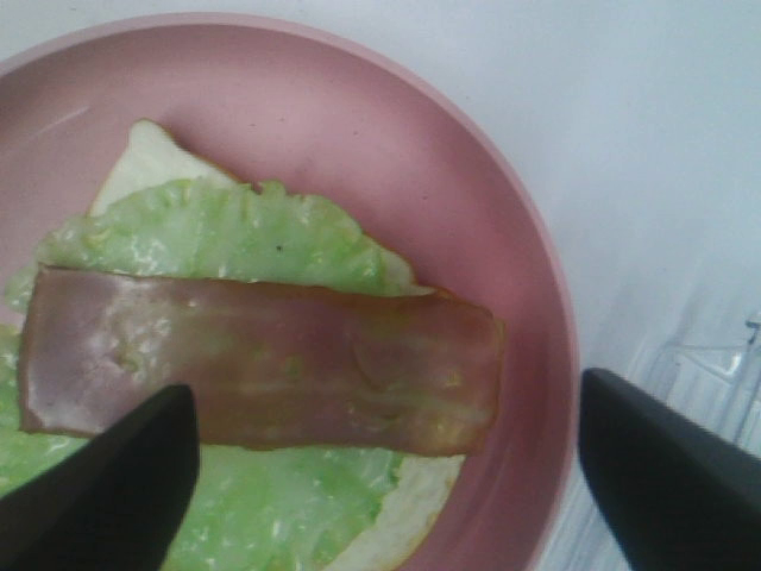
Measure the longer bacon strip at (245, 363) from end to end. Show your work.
Actual size ≈ 12.4 cm
Endpoints: (21, 349), (498, 380)
Size in the image = √((498 − 21)² + (380 − 349)²) = 478 px
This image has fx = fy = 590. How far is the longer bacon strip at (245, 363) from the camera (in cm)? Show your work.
Depth = focal length × actual size / size in the image = 590 × 12.4 / 478 = 15.3 cm
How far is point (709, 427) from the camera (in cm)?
24.1
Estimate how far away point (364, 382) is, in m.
0.16
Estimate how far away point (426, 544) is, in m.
0.20
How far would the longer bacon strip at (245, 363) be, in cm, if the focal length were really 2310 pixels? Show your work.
Depth = focal length × actual size / size in the image = 2310 × 12.4 / 478 = 59.9 cm
